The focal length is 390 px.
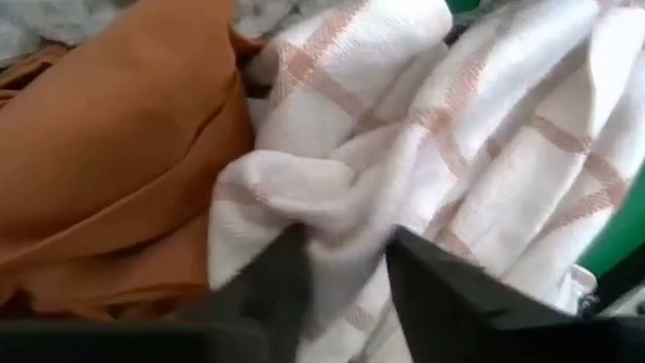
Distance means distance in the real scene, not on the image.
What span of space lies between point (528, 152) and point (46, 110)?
13.6cm

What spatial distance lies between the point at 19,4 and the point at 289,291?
125 mm

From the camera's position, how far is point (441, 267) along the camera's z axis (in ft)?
0.26

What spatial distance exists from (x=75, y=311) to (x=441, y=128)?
0.387ft

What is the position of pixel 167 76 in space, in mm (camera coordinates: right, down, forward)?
(-37, -25, 90)

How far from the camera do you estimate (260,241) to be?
10.7cm

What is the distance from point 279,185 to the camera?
4.08 inches

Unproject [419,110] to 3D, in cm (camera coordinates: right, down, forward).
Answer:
(2.6, -1.9, 10.5)

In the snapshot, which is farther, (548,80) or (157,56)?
(548,80)

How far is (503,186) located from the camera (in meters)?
0.12

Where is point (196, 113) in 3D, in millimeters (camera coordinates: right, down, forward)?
(-32, -17, 97)

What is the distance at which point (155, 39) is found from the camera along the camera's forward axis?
0.290ft

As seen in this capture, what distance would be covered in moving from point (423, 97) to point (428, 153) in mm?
15

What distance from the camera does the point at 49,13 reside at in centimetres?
12.0

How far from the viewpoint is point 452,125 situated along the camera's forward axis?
4.22 inches

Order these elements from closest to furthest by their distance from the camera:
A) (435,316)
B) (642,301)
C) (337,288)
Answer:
(435,316) < (337,288) < (642,301)

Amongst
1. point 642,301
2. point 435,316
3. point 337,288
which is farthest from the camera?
point 642,301

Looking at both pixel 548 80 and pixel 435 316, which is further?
pixel 548 80

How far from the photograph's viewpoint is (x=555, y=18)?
0.11 metres

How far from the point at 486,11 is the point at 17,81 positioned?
185 millimetres

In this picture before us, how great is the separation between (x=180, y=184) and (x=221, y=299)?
1.90 inches

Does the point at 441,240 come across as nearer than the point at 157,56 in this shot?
No

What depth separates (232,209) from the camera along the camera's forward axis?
10.6 cm
